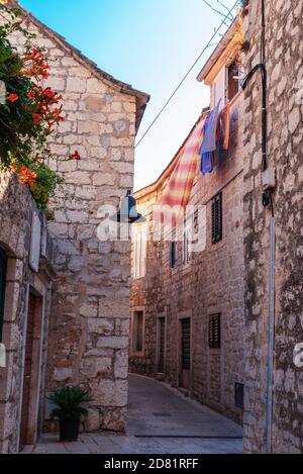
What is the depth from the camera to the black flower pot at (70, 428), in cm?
754.3
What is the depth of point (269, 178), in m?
5.055
